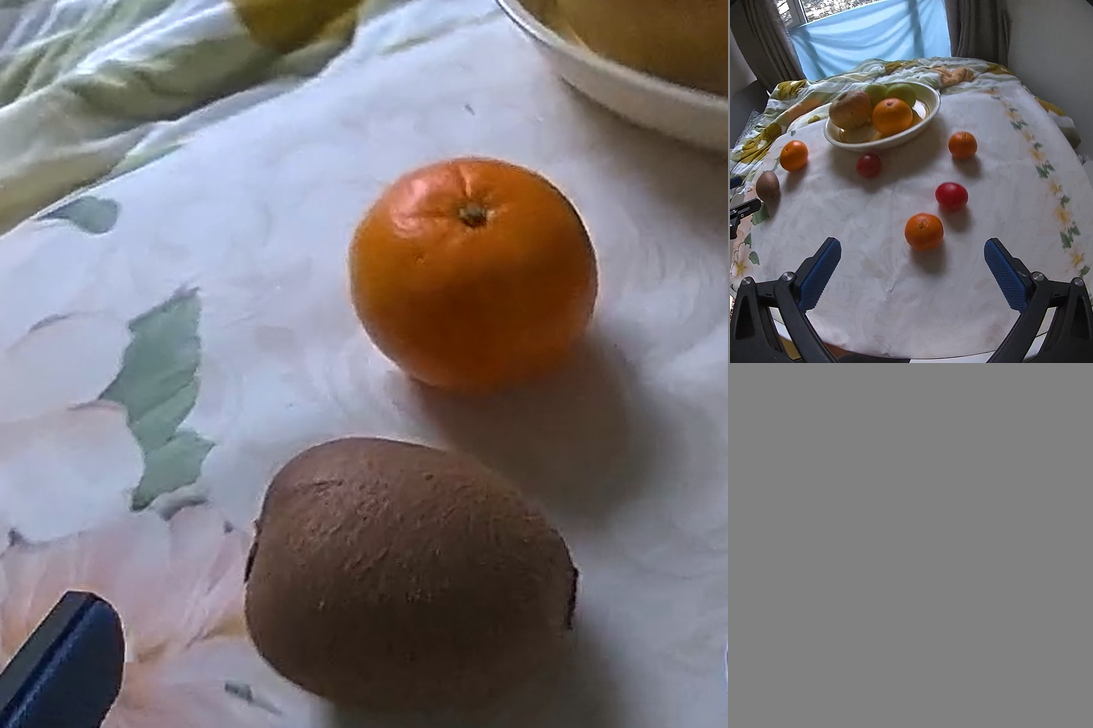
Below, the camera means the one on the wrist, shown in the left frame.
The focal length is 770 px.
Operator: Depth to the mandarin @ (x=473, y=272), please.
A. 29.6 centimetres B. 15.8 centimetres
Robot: B
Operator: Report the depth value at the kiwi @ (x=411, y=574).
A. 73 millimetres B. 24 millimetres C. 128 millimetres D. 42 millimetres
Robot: C
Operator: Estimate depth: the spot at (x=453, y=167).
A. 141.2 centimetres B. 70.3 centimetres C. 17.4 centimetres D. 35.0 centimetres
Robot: C
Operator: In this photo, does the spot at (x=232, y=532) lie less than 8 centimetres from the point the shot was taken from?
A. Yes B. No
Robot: B
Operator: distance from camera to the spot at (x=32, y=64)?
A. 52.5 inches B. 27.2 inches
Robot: B
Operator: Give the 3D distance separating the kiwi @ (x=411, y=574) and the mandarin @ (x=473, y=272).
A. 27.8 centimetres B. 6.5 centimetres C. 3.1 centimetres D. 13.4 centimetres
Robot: B
